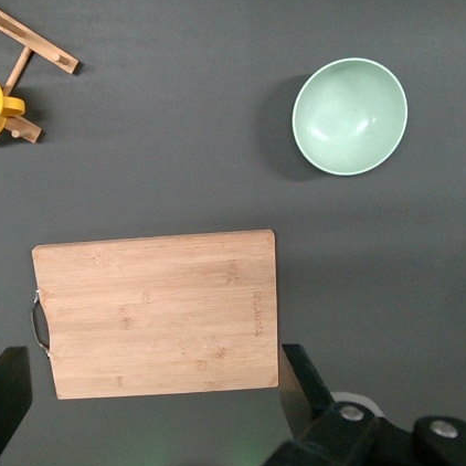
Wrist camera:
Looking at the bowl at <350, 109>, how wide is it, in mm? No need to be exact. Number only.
131

